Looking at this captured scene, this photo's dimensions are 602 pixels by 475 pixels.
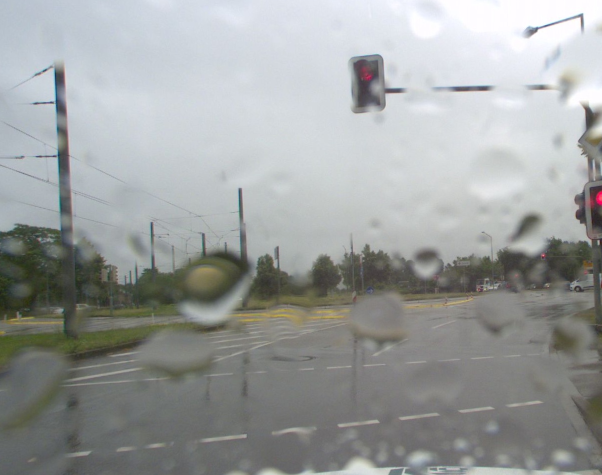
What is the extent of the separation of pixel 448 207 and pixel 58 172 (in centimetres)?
3392

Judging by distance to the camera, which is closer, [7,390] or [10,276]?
[7,390]

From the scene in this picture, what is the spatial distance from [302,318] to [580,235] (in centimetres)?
1590

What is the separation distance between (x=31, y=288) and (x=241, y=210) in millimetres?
63377

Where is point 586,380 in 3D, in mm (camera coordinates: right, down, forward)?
(4279, 2109, 6358)

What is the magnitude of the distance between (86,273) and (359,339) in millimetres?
70296

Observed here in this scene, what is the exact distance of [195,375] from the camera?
891cm

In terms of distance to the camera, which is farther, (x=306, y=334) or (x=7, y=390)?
(x=306, y=334)

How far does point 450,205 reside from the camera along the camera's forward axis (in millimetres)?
43615

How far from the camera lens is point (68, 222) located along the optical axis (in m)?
16.9

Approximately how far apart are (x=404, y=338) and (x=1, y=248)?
95994 mm

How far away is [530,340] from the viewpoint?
11139mm

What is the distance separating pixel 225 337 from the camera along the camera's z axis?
1553cm

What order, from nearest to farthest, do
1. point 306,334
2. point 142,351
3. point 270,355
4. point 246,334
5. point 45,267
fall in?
point 270,355 < point 142,351 < point 306,334 < point 246,334 < point 45,267

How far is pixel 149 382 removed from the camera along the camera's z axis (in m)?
8.58

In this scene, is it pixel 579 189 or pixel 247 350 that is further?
pixel 247 350

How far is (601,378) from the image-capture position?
6164mm

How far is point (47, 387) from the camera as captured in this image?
28.9 feet

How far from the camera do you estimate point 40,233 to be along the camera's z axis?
85.0 m

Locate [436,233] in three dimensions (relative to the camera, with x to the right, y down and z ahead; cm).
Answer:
(1289, -43, 4404)

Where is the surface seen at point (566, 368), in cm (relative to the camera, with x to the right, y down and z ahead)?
(454, 220, 735)

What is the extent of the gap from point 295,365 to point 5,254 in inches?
3357

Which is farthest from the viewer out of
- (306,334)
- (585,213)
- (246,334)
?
(246,334)
